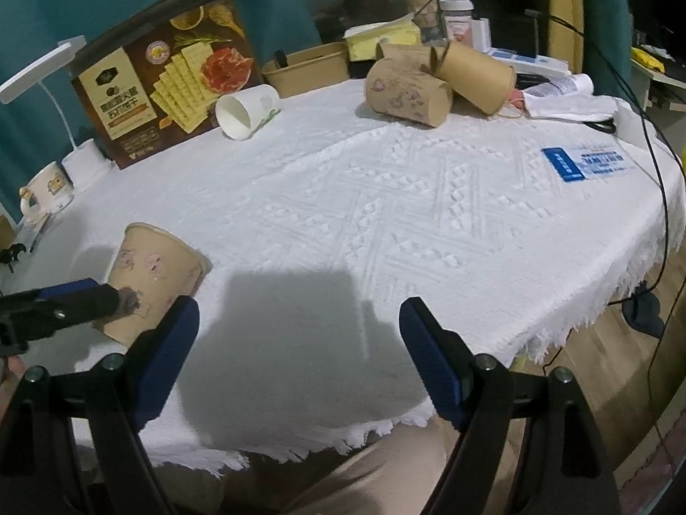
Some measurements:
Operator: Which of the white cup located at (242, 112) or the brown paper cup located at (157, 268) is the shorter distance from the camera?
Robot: the brown paper cup
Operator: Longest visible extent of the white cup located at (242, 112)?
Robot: 10 centimeters
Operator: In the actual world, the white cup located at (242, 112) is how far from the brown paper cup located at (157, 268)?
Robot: 29 centimeters
